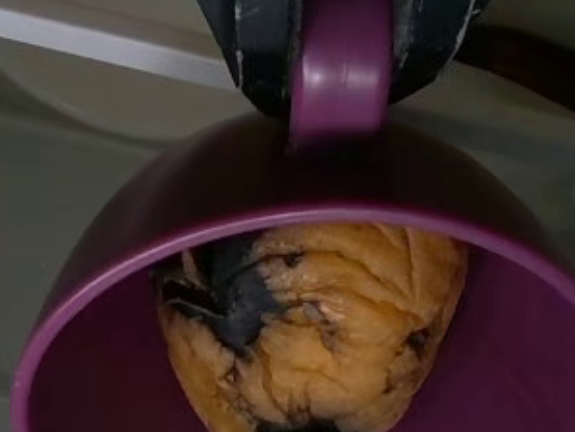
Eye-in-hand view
please estimate depth for the point at column 180, row 313
139 millimeters.
Is it the point at column 332, row 197 or the point at column 66, row 14 that's closer to the camera?
The point at column 332, row 197.
Tell me how far into the scene the point at column 325, row 373 sits, measured from the camera.
132 millimeters.
How far does the camera sit from the point at column 247, row 311?
131 millimeters.
Ranking the point at column 323, row 6 and the point at column 344, row 243 by distance from the camera, which comes out farther?
The point at column 344, row 243.
Tell me the distance between the point at column 247, row 311 and the point at column 323, row 6.
61 millimeters.
